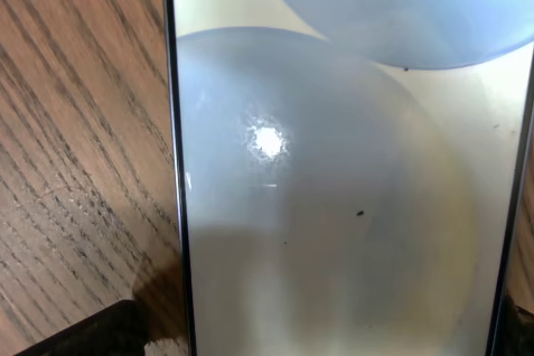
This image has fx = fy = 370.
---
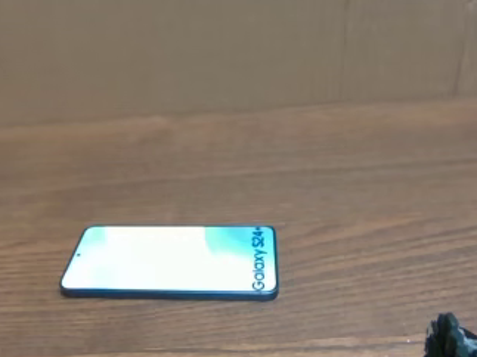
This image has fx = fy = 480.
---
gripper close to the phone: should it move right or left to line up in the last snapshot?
left
